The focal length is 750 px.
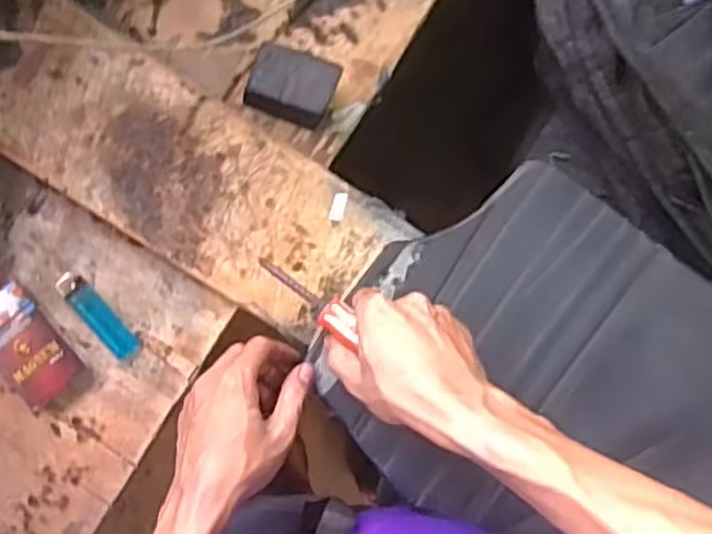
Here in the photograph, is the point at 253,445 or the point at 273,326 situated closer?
the point at 253,445

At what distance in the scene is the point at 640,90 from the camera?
711 mm

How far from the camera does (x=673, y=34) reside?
65.9cm

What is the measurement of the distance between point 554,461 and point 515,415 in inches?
1.48

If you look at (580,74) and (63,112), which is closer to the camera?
(63,112)

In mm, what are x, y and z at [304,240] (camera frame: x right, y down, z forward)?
(-43, -19, 597)

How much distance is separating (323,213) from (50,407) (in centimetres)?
26.8

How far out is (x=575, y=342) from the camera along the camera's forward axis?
607 millimetres

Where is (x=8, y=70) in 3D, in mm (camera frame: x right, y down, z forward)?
(-275, -157, 571)

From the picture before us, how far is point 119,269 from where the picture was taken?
1.930ft

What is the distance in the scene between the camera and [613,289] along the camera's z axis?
0.612 meters

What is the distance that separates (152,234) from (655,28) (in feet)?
1.353

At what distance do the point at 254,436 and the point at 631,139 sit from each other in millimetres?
437

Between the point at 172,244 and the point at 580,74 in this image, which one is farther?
the point at 580,74

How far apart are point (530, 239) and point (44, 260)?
37.4 cm

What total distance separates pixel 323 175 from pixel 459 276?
0.420ft

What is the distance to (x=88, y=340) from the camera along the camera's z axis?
577 millimetres

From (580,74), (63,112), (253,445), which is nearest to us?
(253,445)

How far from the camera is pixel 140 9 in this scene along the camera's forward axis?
0.608 meters

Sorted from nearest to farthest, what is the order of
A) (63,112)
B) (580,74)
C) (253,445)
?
(253,445)
(63,112)
(580,74)

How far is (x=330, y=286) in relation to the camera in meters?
0.598

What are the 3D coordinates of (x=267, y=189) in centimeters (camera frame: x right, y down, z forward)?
(-7.2, -5.9, 59.4)

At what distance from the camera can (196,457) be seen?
19.74 inches
